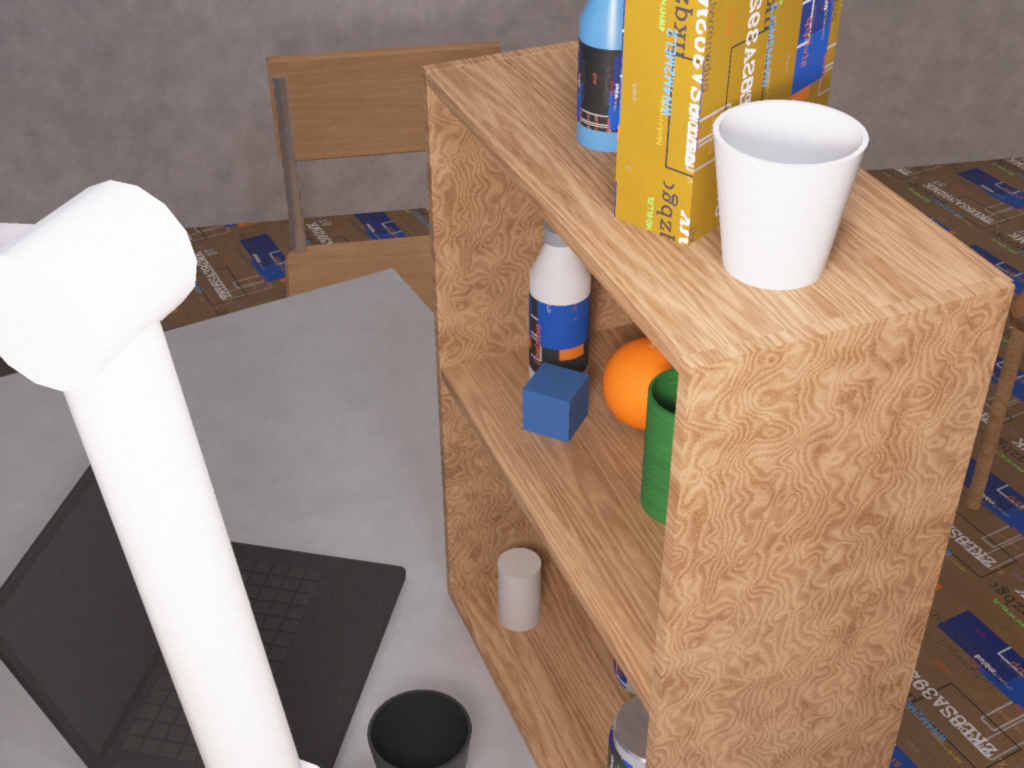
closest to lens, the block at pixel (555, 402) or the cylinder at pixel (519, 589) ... The block
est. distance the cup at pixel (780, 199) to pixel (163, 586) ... 0.42 meters
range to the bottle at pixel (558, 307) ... 1.13 meters
